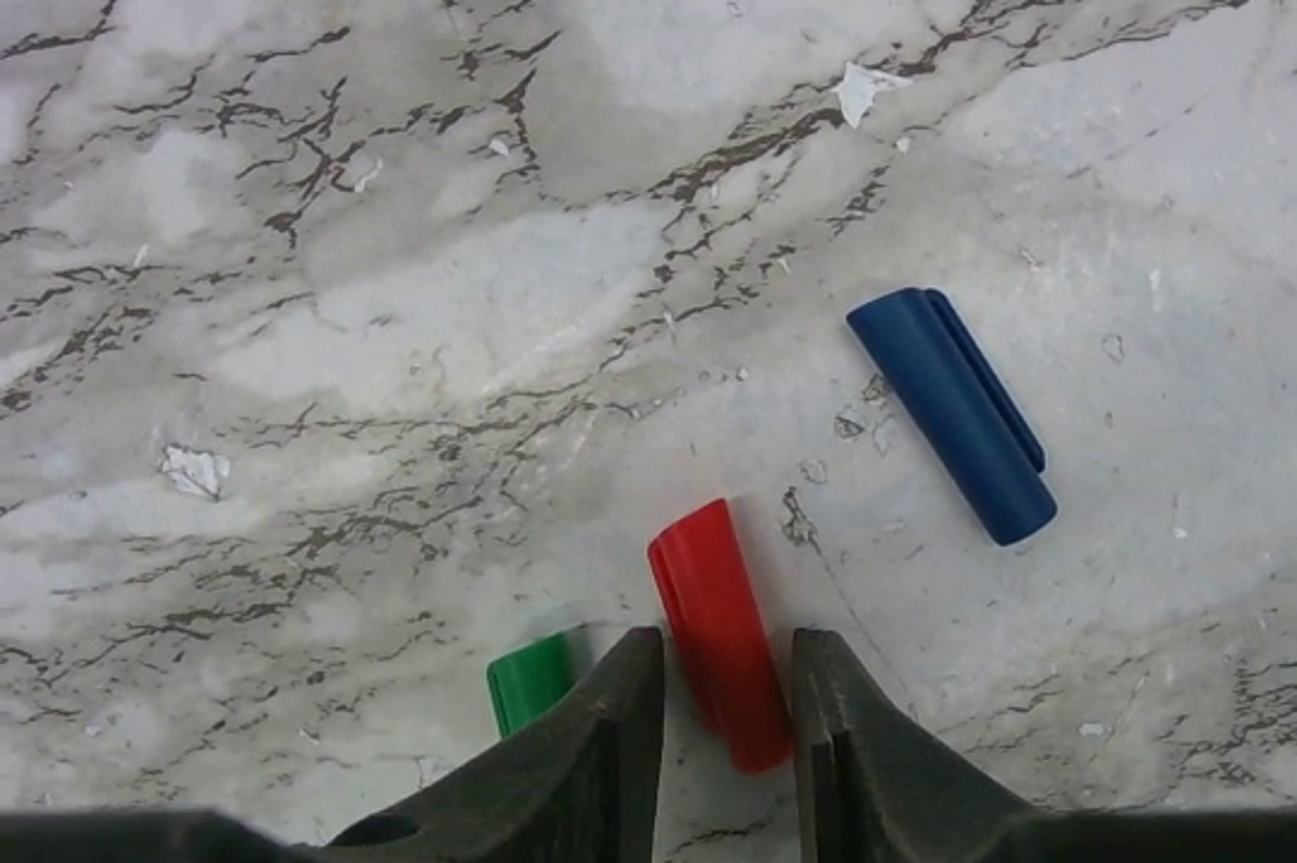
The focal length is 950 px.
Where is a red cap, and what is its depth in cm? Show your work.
Position in the image: (696, 557)
Endpoints: (684, 519), (757, 770)
Apparent size = sqrt((757 - 684)^2 + (770 - 519)^2) = 261 px
Physical size ≈ 4.2 cm
Depth = focal length * physical size / apparent size = 950 * 4.2 / 261 = 15.3 cm
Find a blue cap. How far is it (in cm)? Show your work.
Position in the image: (914, 334)
Endpoints: (887, 296), (1042, 527)
Apparent size = sqrt((1042 - 887)^2 + (527 - 296)^2) = 278 px
Physical size ≈ 4.1 cm
Depth = focal length * physical size / apparent size = 950 * 4.1 / 278 = 14.0 cm
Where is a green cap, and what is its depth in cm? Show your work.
Position in the image: (531, 682)
Endpoints: (491, 702), (570, 666)
Apparent size = sqrt((570 - 491)^2 + (702 - 666)^2) = 87 px
Physical size ≈ 1.3 cm
Depth = focal length * physical size / apparent size = 950 * 1.3 / 87 = 14.2 cm
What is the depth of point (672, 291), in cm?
14.7
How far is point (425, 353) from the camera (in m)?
0.150
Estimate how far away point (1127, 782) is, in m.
0.153
